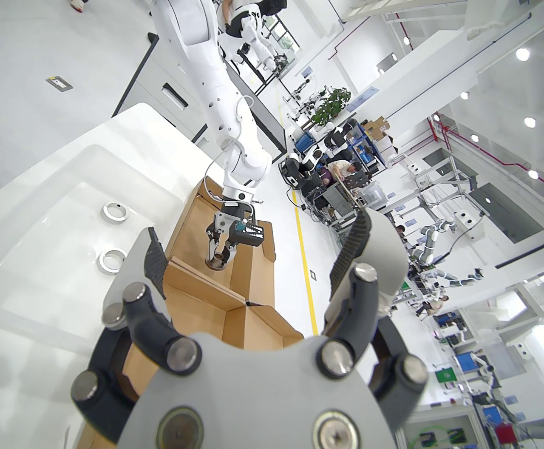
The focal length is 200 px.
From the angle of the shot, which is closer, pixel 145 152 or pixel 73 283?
pixel 73 283

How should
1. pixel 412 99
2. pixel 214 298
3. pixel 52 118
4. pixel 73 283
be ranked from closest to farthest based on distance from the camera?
pixel 73 283 → pixel 214 298 → pixel 52 118 → pixel 412 99

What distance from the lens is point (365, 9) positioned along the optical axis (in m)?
5.15

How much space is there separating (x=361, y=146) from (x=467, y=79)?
7.933 feet

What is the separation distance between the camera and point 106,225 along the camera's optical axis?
398 mm

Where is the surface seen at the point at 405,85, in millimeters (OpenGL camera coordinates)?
(2878, 2667, -3930)

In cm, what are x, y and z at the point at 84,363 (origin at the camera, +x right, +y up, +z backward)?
(-25.5, -20.8, -27.4)

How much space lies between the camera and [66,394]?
241mm

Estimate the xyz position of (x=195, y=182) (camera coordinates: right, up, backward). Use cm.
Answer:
(-22.8, 11.3, -68.0)

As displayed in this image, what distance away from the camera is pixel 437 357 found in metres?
5.20

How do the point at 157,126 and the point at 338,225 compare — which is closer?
the point at 157,126

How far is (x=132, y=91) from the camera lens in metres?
0.94

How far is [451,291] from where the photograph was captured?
4964 mm

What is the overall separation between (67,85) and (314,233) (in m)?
3.40

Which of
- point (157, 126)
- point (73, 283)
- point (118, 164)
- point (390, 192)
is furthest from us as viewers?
point (390, 192)

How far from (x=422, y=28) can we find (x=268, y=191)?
6.26 m

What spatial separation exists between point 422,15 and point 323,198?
508.2 centimetres

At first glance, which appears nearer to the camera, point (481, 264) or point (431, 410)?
point (431, 410)

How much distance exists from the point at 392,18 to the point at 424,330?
892.8cm

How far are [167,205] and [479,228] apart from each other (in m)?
6.66

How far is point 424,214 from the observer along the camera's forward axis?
4.66 meters

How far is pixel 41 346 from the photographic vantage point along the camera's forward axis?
0.25 meters

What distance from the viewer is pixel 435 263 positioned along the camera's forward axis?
3.71 meters
